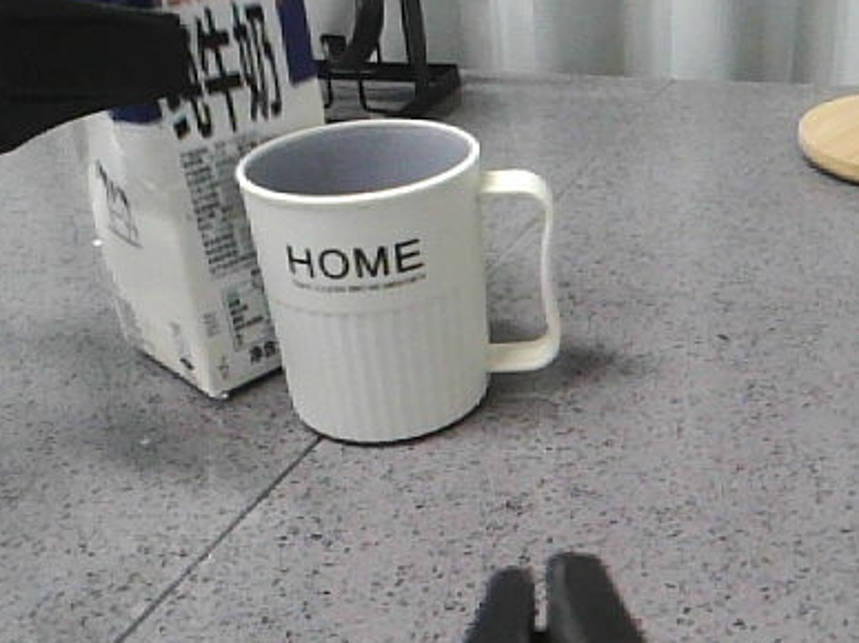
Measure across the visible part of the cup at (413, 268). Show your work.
Physical size ≈ 11.4 cm
Opposite edges: (376, 120), (453, 423)
Apparent size = sqrt((453 - 376)^2 + (423 - 120)^2) = 313 px
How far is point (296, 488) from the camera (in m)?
0.375
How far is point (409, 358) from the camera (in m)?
0.377
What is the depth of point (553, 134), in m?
0.688
